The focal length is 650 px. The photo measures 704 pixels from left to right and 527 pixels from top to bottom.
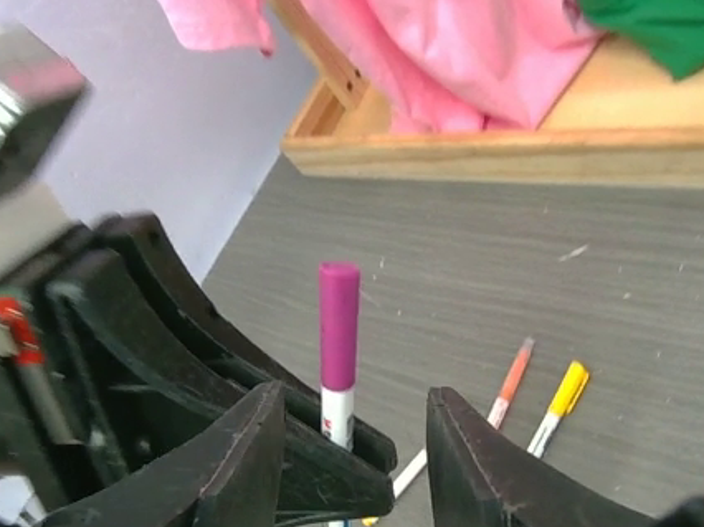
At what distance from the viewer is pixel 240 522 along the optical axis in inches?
3.82

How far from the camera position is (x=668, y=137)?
0.477 metres

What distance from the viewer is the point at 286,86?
0.895 metres

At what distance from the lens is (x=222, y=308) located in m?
0.729

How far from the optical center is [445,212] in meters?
0.628

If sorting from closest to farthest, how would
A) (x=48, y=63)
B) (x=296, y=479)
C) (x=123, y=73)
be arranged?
(x=48, y=63) < (x=296, y=479) < (x=123, y=73)

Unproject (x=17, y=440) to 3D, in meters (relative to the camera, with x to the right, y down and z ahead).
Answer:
(-0.095, 0.050, 0.180)

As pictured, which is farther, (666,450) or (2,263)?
(666,450)

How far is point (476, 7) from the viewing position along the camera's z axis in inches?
22.29

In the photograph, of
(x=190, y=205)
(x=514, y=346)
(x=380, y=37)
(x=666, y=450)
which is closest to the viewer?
(x=666, y=450)

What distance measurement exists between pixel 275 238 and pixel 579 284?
36.2cm

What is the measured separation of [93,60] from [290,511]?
638 mm

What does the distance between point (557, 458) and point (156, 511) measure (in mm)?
414

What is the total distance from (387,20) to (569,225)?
0.226m

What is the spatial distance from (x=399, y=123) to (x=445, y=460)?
0.625 m

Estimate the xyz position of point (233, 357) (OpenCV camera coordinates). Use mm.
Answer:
(-39, 31, 213)

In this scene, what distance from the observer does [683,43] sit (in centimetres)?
54.5

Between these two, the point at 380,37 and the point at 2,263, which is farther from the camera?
the point at 380,37

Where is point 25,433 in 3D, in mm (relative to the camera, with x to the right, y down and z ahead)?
(-91, 48, 179)

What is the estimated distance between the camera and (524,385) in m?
0.481

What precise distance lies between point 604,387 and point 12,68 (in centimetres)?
41.0

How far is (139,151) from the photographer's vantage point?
0.763 meters

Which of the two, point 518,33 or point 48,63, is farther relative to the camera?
point 518,33
